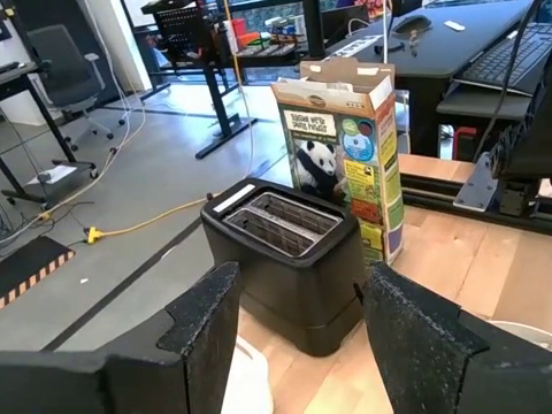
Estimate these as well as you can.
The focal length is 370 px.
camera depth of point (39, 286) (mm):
2062
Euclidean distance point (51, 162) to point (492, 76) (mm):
3698
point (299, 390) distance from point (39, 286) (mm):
2136
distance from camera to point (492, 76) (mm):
839
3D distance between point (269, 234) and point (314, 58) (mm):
798
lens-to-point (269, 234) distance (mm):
467
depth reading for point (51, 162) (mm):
3446
